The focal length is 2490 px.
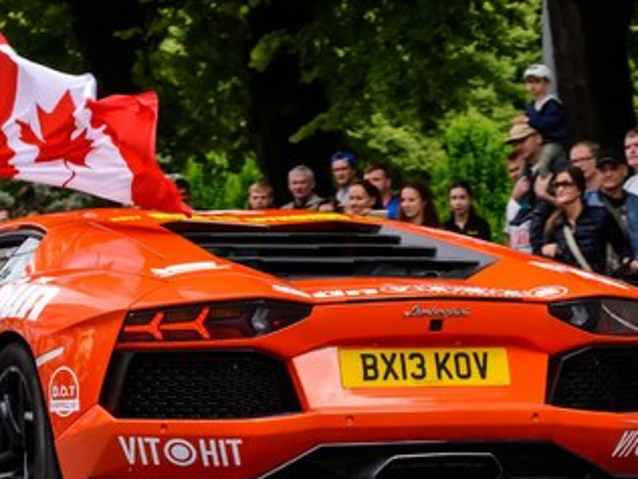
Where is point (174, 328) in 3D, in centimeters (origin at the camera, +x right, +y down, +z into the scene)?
(-44, 27, 765)

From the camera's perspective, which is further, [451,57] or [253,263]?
[451,57]

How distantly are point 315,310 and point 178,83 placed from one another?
22.1m

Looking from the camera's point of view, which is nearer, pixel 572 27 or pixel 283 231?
pixel 283 231

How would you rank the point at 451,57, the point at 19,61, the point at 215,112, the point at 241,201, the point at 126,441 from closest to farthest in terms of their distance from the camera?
the point at 126,441, the point at 19,61, the point at 451,57, the point at 215,112, the point at 241,201

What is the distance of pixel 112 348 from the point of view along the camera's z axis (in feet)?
25.1

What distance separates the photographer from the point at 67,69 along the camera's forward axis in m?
29.2

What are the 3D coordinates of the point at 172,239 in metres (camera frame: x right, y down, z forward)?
(-0.49, 0.00, 8.37)

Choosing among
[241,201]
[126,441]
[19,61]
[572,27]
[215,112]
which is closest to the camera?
[126,441]

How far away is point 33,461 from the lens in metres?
8.00

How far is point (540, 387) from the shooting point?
26.1 ft

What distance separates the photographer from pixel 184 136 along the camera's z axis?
3165 cm

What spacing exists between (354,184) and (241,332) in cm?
901

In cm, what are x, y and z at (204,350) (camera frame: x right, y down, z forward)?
(-35, 34, 767)

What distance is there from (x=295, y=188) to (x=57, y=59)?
12.0 m

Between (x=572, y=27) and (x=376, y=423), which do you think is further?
(x=572, y=27)

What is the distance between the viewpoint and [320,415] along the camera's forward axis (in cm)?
764

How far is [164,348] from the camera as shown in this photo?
7653 mm

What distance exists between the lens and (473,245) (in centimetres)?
875

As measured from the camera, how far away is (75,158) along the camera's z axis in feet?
32.2

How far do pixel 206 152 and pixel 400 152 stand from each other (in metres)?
28.9

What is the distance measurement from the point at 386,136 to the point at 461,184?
44451 millimetres

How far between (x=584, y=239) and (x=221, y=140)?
58.0 feet
